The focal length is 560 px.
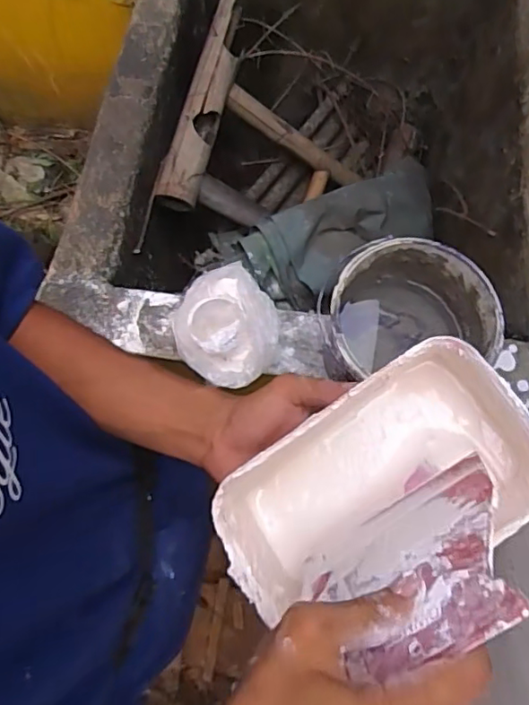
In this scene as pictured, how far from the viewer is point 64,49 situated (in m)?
1.45

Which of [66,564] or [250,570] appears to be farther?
[66,564]

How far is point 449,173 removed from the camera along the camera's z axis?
4.311ft

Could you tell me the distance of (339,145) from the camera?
1.40m

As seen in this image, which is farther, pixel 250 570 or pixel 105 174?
pixel 105 174

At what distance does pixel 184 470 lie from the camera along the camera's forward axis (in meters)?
0.60

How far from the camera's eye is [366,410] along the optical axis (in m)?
0.41

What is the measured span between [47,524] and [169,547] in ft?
0.69

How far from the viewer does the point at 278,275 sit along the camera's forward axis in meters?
1.09

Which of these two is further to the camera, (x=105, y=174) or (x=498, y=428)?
(x=105, y=174)

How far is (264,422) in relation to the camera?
0.42 metres

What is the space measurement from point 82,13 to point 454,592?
4.973 feet

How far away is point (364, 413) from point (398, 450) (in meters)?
0.03

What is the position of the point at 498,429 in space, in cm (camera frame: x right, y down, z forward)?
(15.7, 4.4, 39.3)

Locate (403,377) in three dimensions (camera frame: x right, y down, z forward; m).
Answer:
(0.099, 0.011, 0.410)

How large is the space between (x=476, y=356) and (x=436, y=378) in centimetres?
6.7

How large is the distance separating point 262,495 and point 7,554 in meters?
0.16

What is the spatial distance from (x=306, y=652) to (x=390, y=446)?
18.0 centimetres

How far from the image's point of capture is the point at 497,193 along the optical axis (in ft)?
3.29

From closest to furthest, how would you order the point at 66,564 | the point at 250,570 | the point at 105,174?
the point at 250,570 < the point at 66,564 < the point at 105,174

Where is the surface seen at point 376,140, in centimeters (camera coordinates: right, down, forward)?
(33.0, -64.0, 156.9)

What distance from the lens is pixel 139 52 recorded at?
93.7 cm

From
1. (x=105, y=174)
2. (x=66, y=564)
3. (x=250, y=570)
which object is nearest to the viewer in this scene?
(x=250, y=570)
